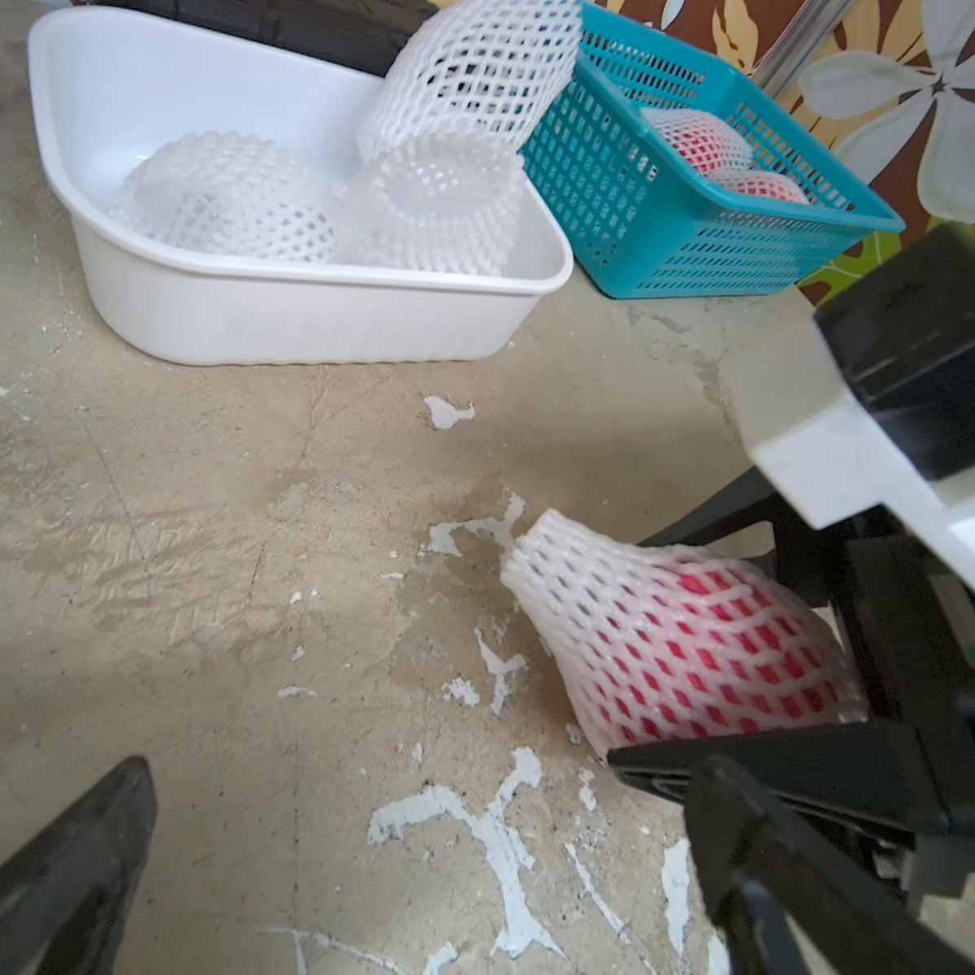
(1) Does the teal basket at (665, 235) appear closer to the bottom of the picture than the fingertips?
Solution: No
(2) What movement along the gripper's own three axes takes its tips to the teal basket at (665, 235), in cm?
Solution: Right: 16.2 centimetres, up: 6.0 centimetres, forward: 33.6 centimetres
